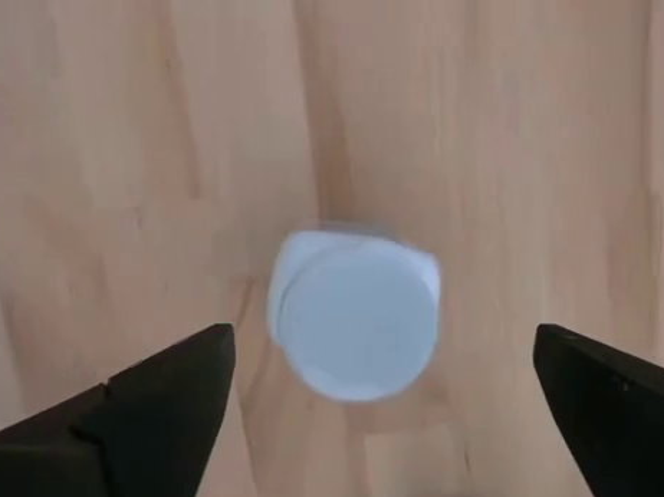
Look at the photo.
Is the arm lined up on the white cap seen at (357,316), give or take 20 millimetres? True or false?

true

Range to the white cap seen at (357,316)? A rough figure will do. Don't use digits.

one hundred nine millimetres

